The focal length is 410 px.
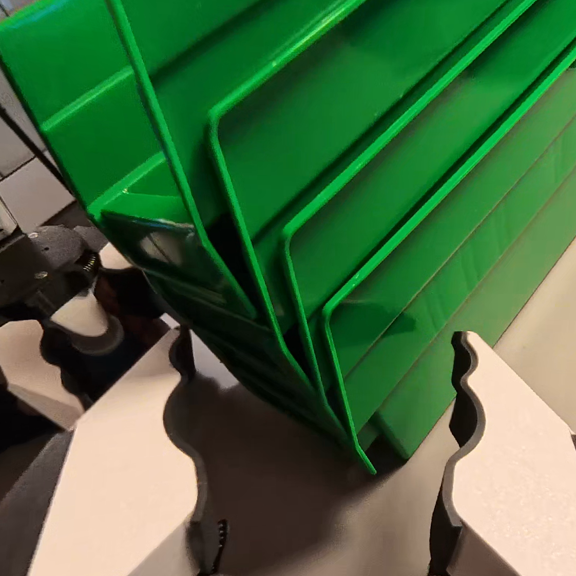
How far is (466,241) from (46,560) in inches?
5.70

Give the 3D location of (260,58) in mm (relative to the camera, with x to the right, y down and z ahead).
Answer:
(-4, -42, 88)

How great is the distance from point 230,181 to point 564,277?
20.0cm

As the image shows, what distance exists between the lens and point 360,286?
0.117 m

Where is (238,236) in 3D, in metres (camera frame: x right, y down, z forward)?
(-0.009, -0.009, 0.091)

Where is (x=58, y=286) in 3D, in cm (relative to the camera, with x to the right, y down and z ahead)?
(-12.9, 0.3, 25.5)

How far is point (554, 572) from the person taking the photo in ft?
0.172

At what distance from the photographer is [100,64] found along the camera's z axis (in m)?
0.172

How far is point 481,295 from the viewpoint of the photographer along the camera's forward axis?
168mm

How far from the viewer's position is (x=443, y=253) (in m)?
0.139

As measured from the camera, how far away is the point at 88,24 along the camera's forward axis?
16.8cm

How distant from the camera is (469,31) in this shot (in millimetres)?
124

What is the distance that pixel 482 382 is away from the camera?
98 millimetres

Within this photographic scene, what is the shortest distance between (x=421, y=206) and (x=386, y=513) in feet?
0.406

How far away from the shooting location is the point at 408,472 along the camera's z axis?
0.168 m
